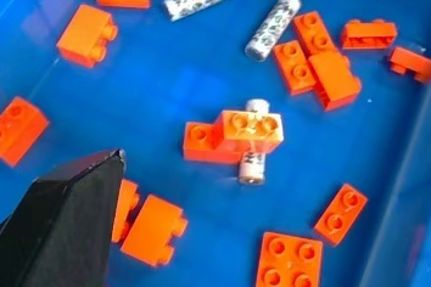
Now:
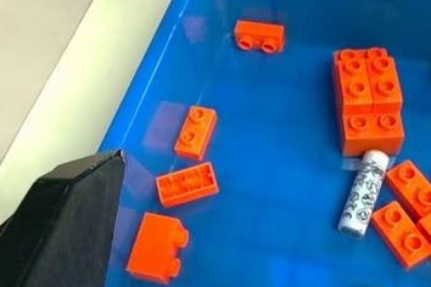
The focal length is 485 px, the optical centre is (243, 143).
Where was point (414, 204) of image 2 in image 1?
[309, 45]
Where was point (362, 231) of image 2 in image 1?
[263, 54]
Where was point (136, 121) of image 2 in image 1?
out of view
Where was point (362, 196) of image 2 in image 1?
[270, 26]
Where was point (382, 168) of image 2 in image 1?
[292, 10]
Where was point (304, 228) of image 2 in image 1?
[217, 47]
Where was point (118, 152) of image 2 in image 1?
on the gripper
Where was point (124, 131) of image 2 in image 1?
out of view
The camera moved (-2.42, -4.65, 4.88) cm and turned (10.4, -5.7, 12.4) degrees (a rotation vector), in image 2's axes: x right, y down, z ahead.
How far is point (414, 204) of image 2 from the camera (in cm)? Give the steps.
Match in image 1: (309, 45)
Lens distortion: small
Corrected for the turn = (309, 45) rotated by (-10.4, 5.7, -12.4) degrees = (343, 116)
Parallax in y = 116 - 204 = -88 px
Pixels from centre = 116 - 143 = -27 px
Depth = (focal length × move down - pixels from centre × move ahead) / parallax = (485 × (-4.65) - (-27) × 4.88) / (-88) = (-2255.25 - (-131.76)) / (-88) = -2123.49 / (-88) = 24.1 cm
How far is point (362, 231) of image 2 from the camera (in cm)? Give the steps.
Match in image 1: (263, 54)
Lens distortion: small
Corrected for the turn = (263, 54) rotated by (-10.4, 5.7, -12.4) degrees = (301, 135)
Parallax in y = 135 - 231 = -96 px
Pixels from centre = 135 - 143 = -8 px
Depth = (focal length × move down - pixels from centre × move ahead) / parallax = (485 × (-4.65) - (-8) × 4.88) / (-96) = (-2255.25 - (-39.04)) / (-96) = -2216.21 / (-96) = 23.1 cm
